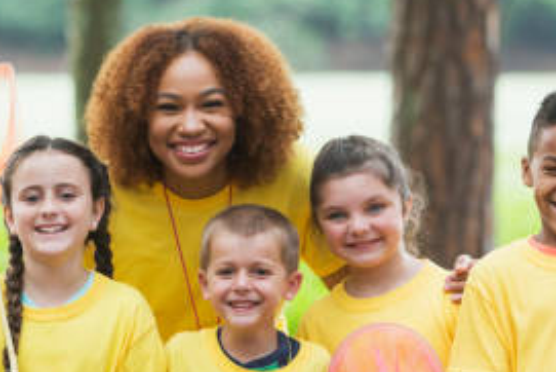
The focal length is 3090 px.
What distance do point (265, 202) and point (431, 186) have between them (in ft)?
27.4

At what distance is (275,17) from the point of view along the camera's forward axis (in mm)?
79941

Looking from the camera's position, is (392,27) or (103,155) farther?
(392,27)

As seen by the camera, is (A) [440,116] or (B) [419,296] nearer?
(B) [419,296]

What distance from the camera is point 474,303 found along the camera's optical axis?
685 centimetres

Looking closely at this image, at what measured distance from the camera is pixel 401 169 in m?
7.34

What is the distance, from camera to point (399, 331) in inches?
273

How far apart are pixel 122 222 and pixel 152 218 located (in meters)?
0.08

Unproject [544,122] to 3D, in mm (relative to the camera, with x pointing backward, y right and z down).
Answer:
(-6862, 589, -140)

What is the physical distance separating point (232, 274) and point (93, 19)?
13.9 m

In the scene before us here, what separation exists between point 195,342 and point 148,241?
0.86m

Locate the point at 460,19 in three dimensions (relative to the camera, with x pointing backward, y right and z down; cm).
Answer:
(-1576, 93, -84)

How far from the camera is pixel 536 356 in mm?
6714

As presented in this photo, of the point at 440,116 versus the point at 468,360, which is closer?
the point at 468,360

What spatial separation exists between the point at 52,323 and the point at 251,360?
0.45m

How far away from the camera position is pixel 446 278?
723cm

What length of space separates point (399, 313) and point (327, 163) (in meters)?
0.45

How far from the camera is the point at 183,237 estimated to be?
775 centimetres

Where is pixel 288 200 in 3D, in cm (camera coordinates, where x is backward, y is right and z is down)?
(-783, 3, 4)

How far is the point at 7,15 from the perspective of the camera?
79640mm

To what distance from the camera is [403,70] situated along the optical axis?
16.1 metres
